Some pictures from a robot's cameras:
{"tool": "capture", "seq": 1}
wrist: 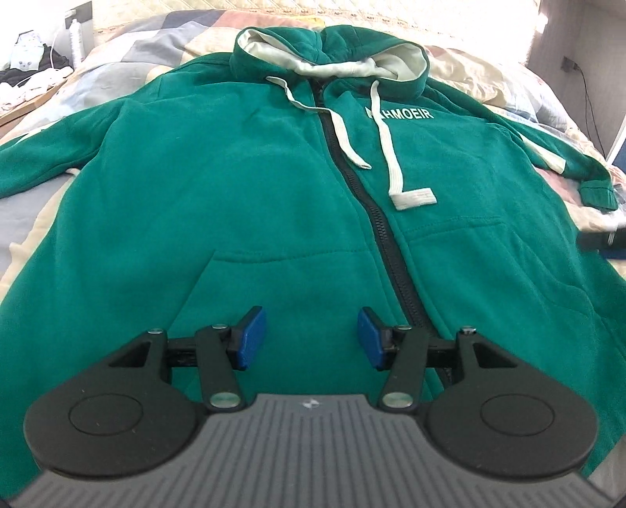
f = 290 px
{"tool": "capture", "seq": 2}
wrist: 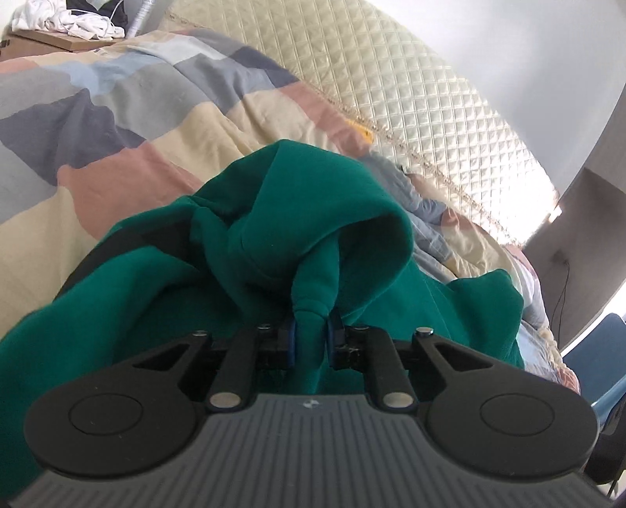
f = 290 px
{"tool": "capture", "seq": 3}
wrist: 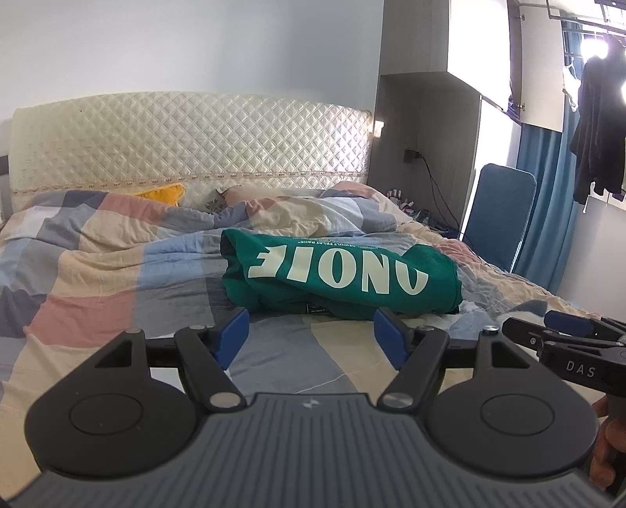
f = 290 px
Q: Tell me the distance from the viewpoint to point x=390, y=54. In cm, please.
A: 137.6 centimeters
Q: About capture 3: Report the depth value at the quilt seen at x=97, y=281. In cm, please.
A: 56.7 centimeters
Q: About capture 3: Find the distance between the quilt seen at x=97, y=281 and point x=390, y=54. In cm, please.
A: 170.8 centimeters
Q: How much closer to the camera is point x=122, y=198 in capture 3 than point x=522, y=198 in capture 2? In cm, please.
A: 23.7 centimeters
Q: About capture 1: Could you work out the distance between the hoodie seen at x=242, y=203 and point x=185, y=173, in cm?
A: 6.9 centimeters
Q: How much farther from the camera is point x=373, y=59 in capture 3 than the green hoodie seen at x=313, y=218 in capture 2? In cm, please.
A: 134.5 centimeters
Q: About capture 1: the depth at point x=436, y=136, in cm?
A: 35.0 centimeters
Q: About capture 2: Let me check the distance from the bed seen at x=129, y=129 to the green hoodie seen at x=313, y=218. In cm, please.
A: 33.3 centimeters
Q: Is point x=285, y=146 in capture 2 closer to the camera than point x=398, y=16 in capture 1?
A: yes
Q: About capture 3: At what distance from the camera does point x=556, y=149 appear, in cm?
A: 155.3 centimeters
